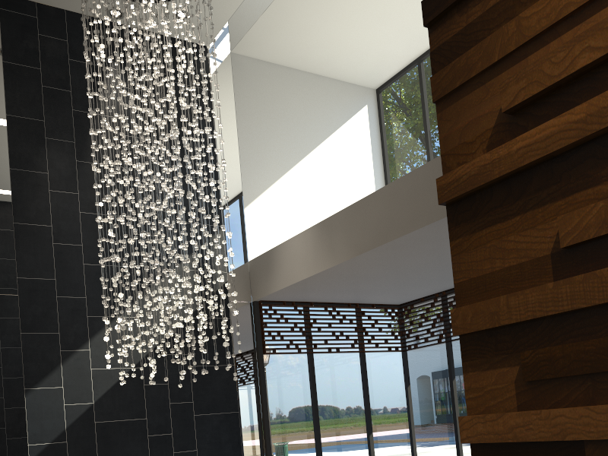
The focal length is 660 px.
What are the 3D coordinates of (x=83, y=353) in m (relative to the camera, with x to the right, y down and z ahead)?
(-2.30, 1.29, 6.73)

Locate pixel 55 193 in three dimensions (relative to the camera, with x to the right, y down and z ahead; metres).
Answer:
(-2.59, -0.33, 7.13)

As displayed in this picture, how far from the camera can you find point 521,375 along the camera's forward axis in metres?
1.01

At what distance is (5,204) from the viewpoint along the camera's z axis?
6.83 metres

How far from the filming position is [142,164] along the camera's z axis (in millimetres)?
6663

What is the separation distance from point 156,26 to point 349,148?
3360 mm

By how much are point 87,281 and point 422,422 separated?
15.3ft

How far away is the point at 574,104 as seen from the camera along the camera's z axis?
1.01 m

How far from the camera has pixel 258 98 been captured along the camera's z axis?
8930 mm

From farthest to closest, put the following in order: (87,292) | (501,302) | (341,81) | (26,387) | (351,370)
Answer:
(341,81) > (351,370) > (87,292) > (26,387) > (501,302)

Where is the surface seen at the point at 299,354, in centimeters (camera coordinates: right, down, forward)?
(-5, 156, 812)

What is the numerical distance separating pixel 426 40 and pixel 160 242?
4.65 meters

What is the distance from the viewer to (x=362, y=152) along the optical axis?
31.7 feet

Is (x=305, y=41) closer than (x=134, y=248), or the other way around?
(x=134, y=248)

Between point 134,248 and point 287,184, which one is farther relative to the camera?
point 287,184

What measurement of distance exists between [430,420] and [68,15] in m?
6.37

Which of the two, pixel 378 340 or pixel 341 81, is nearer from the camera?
pixel 378 340

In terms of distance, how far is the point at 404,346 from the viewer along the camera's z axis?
8898mm

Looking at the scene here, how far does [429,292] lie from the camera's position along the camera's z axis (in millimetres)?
8406

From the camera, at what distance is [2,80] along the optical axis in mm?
7228

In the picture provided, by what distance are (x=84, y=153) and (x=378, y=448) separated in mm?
5040

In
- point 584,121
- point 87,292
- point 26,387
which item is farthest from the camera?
point 87,292

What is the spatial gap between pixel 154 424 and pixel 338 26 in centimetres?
517
